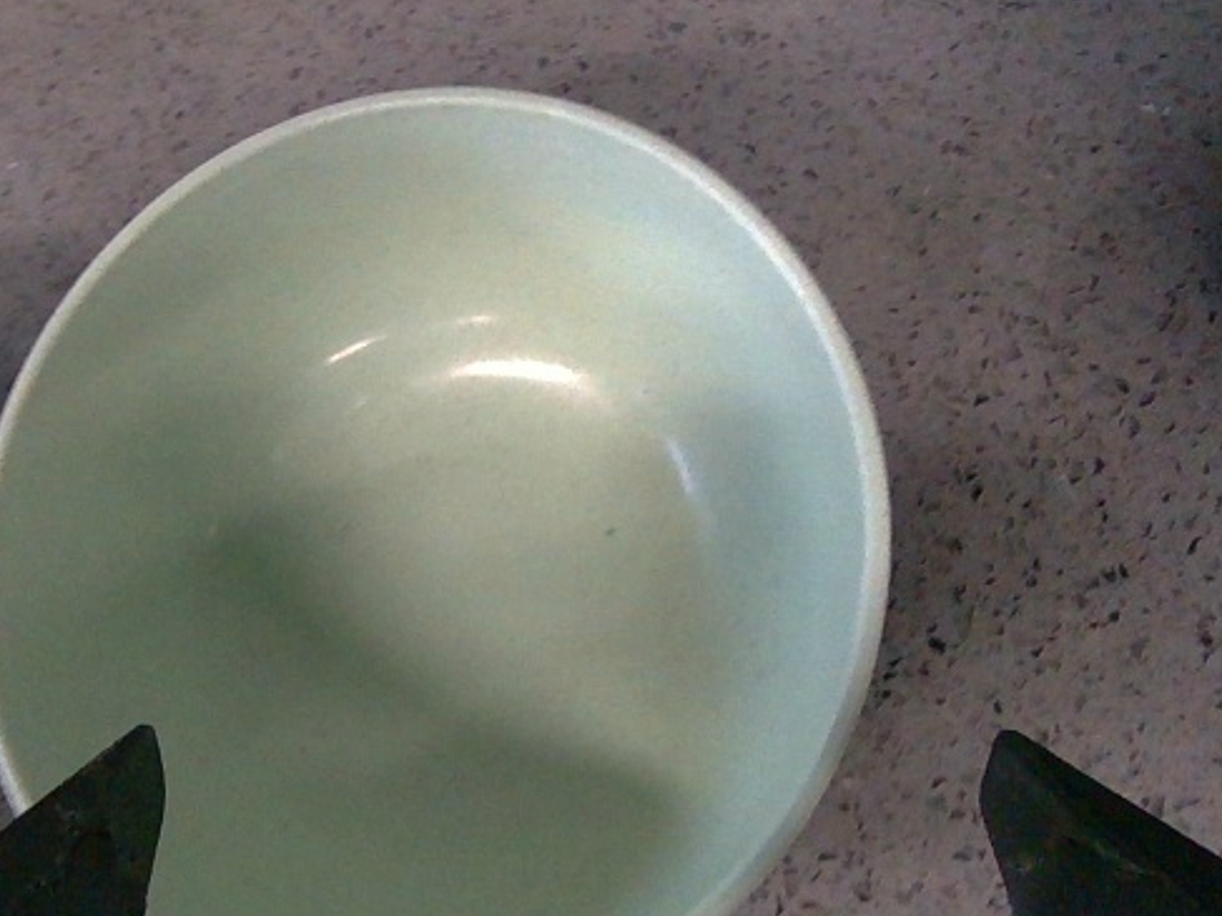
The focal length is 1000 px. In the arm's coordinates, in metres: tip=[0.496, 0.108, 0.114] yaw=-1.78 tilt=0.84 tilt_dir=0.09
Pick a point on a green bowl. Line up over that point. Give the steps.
Green bowl: pixel (435, 473)
Where the gripper would land: (641, 771)
Gap right in the picture ≈ -0.036 m
Gap up in the picture ≈ 0.053 m
Picture right, in the arm's axes = (cos(yaw), sin(yaw)) = (cos(-1.78), sin(-1.78)) = (-0.208, -0.978)
Picture up, in the arm's axes = (-sin(yaw), cos(yaw)) = (0.978, -0.208)
Move = gap right × picture right + gap up × picture up = -0.036 × (-0.208, -0.978) + 0.053 × (0.978, -0.208) = (0.059, 0.024) m
Goal = tip + move = (0.496, 0.108) + (0.059, 0.024) = (0.555, 0.132) m
Distance to move = √(0.059² + 0.024²) = 0.064 m
Lined up before moving (within 0.02 m)? 0.064 ≥ 0.02, so no
